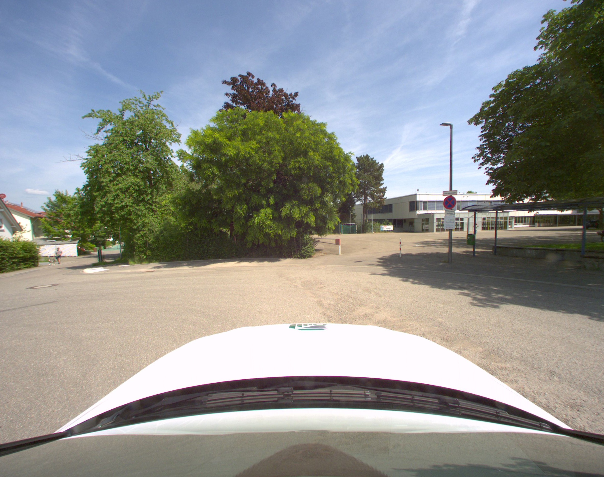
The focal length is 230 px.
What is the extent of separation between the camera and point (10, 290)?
8334 mm

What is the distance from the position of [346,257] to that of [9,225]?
39406mm

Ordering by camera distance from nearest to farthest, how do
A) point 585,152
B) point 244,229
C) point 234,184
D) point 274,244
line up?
point 585,152, point 234,184, point 274,244, point 244,229

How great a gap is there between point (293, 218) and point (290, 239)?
1685 mm

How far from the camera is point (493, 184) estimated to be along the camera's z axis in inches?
425

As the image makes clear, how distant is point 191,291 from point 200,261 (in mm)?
8347

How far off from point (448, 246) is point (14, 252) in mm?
32294

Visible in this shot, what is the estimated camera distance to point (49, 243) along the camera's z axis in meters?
37.3

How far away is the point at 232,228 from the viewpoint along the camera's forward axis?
1633 centimetres

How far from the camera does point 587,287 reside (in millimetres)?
5637

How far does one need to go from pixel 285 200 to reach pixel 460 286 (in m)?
10.2

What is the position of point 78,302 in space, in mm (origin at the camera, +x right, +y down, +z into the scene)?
(-6109, 1706, 6352)

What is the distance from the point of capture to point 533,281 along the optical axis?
6.61 m

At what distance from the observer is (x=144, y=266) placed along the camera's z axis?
14.1m

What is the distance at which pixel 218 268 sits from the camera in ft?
39.8

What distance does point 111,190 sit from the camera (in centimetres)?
1430

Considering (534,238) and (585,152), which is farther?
(534,238)

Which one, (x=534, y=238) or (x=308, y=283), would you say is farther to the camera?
(x=534, y=238)

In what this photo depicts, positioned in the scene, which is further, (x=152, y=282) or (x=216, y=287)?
(x=152, y=282)

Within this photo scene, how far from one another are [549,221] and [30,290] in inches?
3885

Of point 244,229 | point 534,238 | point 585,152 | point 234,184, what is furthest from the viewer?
point 534,238

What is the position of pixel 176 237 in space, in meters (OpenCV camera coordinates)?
(-8.06, -0.09, 14.92)

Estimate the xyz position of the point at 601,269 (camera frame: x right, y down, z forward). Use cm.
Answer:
(937, 96, 708)
